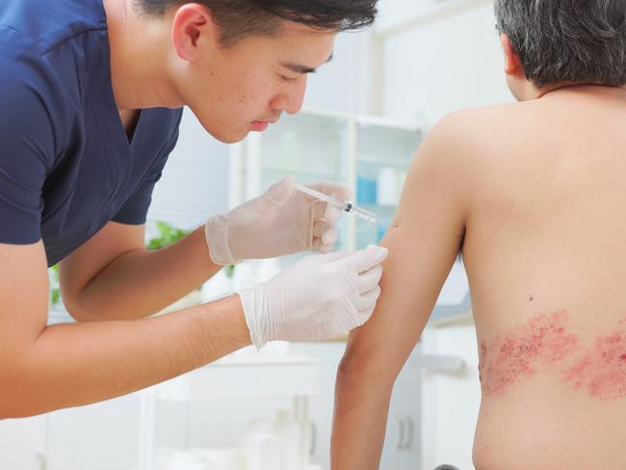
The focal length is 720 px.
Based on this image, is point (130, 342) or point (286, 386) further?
point (286, 386)

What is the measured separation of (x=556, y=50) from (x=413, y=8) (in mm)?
3494

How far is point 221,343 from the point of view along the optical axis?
1103 millimetres

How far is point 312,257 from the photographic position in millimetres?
1243

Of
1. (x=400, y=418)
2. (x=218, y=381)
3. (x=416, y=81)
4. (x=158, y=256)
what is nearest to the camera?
(x=158, y=256)

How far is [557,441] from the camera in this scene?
91cm

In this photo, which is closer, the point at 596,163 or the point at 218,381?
the point at 596,163

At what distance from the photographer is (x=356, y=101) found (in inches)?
175

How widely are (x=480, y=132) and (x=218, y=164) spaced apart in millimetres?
2757

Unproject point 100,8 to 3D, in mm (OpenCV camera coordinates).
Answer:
(-339, -363, 1158)

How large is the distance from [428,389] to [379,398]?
966 millimetres

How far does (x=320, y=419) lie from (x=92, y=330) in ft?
6.73

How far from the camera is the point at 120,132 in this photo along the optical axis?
1.23 meters

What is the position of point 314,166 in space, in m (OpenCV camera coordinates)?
(0.01, -0.36, 3.79)

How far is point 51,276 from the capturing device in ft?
9.70

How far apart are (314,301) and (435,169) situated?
289 mm

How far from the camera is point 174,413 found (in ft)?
8.95

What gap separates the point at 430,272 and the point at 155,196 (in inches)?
101

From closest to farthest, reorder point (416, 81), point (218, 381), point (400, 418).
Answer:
1. point (218, 381)
2. point (400, 418)
3. point (416, 81)

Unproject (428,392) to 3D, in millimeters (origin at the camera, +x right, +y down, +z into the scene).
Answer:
(330, 452, 2078)

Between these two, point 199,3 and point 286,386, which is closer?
point 199,3

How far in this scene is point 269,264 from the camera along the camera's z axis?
278cm

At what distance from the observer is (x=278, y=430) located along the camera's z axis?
2314 mm
